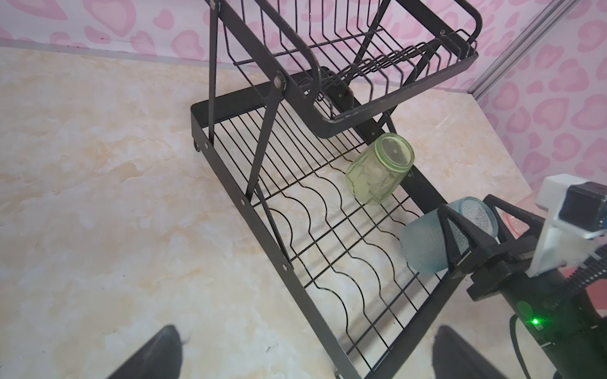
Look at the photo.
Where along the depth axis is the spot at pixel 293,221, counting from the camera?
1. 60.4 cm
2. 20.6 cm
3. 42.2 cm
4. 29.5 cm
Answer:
3
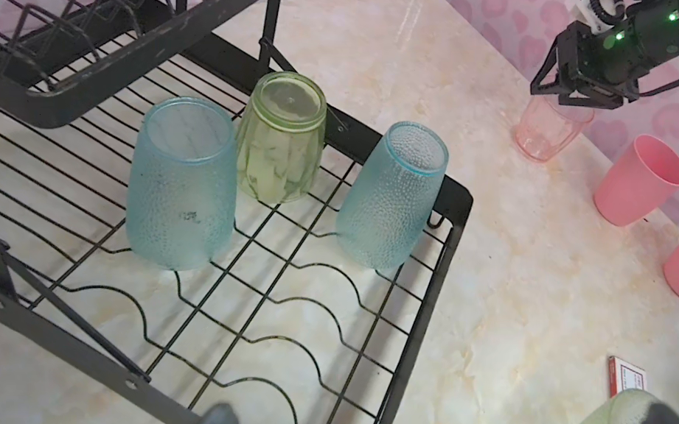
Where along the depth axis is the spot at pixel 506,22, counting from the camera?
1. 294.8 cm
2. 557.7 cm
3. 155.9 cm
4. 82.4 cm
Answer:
4
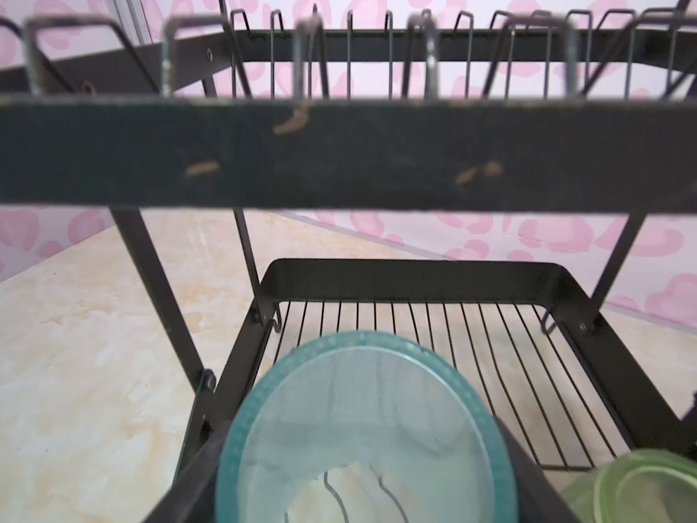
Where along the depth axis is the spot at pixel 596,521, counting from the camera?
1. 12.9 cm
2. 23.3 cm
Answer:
1
